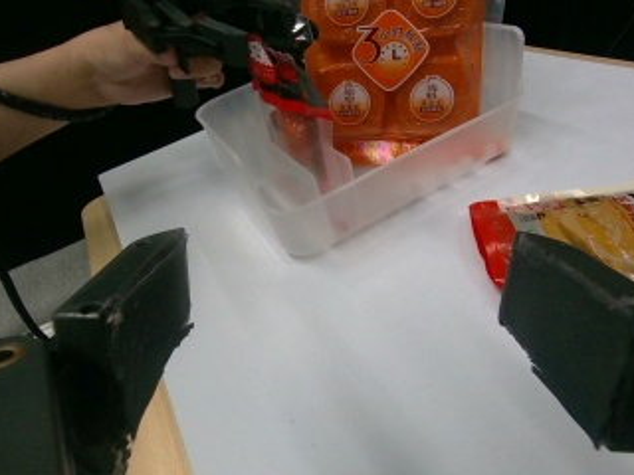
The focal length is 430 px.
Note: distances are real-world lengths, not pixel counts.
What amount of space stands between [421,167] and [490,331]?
0.13 metres

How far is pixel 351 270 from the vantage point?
299 millimetres

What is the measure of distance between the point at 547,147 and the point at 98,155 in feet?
4.16

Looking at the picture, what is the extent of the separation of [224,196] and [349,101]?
0.482 ft

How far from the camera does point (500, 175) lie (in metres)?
0.34

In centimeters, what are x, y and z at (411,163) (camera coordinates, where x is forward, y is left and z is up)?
(30.7, -6.6, 5.3)

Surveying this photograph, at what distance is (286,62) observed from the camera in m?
0.27

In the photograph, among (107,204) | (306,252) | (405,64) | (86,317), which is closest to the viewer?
(86,317)

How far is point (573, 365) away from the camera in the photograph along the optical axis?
2.95 inches

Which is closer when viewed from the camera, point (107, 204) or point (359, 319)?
point (359, 319)

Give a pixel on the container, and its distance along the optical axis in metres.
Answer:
(359, 208), 0.308 metres

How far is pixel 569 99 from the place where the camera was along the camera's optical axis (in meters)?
0.41

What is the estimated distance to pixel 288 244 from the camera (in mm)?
310

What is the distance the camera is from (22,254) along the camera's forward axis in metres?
1.36

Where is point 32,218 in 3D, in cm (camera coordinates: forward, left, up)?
(131.1, 89.1, 5.9)

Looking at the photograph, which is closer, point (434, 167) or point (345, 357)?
point (345, 357)

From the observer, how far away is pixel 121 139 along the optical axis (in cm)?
127.9

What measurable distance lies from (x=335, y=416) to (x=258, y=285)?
0.381 feet
